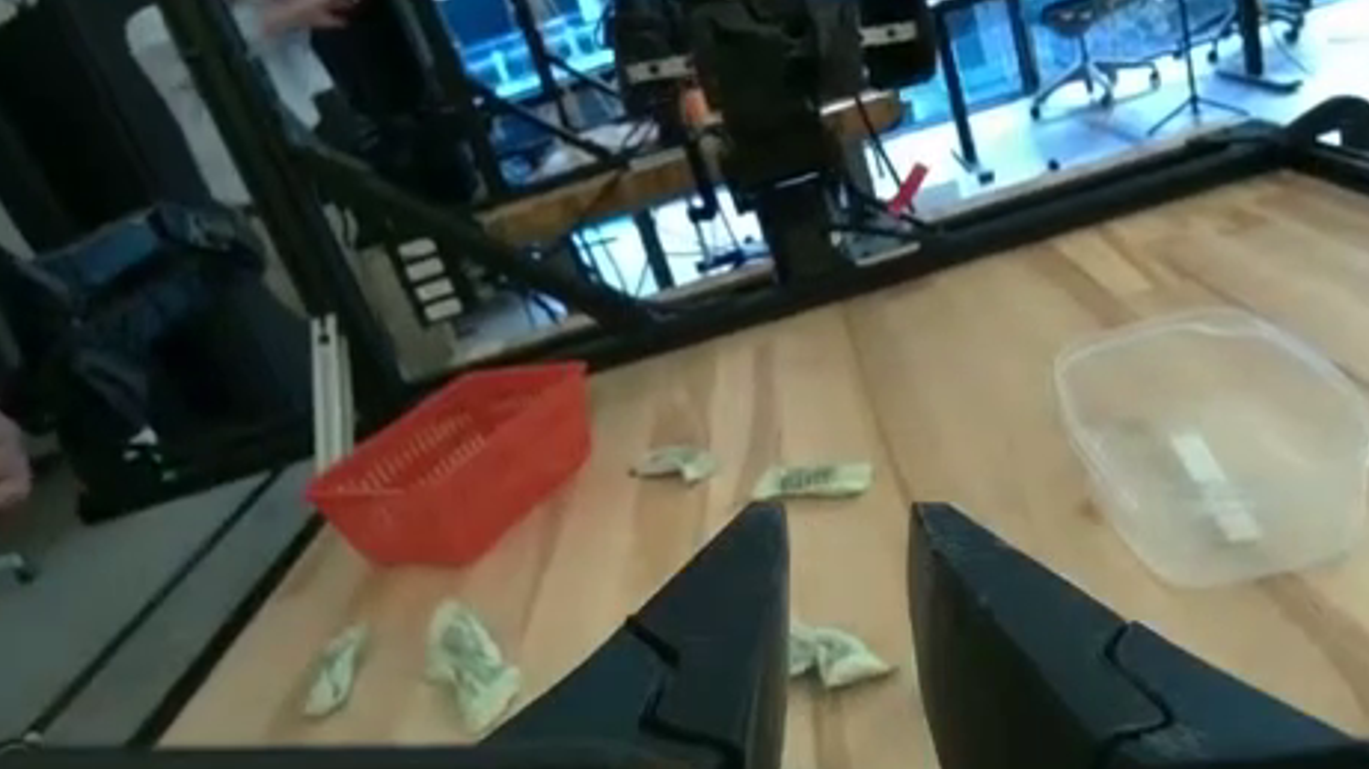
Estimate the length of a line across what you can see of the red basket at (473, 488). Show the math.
Real size ≈ 16.1 cm
Opposite edges: (352, 545), (586, 387)
Size in pixels = √((586 - 352)² + (545 - 387)²) = 282 px
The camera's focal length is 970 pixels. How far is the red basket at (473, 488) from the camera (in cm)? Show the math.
Depth = focal length · real size / size in pixels = 970 · 16.1 / 282 = 55.4 cm
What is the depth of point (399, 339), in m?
0.783
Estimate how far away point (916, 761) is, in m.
0.310
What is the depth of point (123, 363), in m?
0.801
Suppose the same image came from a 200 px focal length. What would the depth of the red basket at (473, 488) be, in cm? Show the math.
Depth = focal length · real size / size in pixels = 200 · 16.1 / 282 = 11.4 cm
